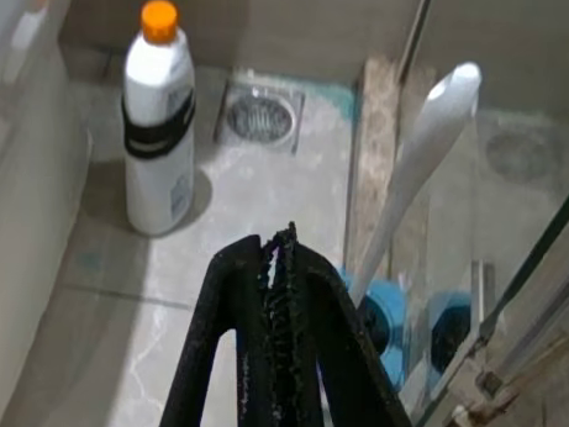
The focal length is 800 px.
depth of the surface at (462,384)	0.458 m
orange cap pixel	(158,21)
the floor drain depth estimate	0.953 m
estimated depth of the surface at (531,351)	0.389 m
